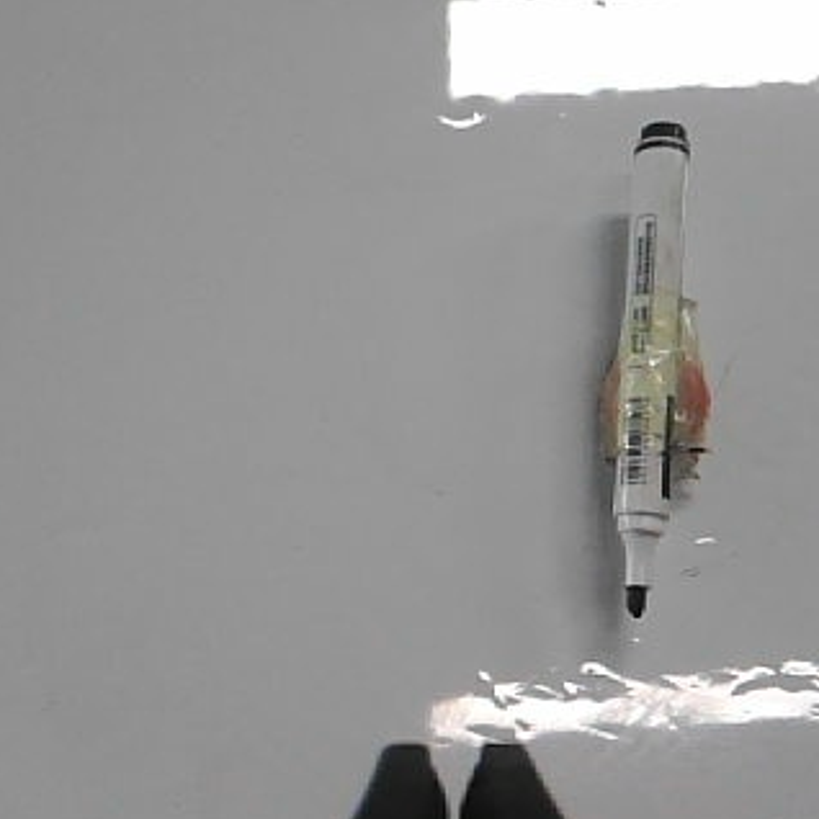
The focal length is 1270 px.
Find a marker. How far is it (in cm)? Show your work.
Position in the image: (650, 333)
Opposite edges: (631, 611), (666, 123)
Size in the image = √((666 − 631)² + (611 − 123)²) = 489 px
Real size ≈ 13.4 cm
Distance from the camera = focal length × real size / size in the image = 1270 × 13.4 / 489 = 34.8 cm
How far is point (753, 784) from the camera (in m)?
0.33
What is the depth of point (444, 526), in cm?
34.4
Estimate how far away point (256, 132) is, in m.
0.37
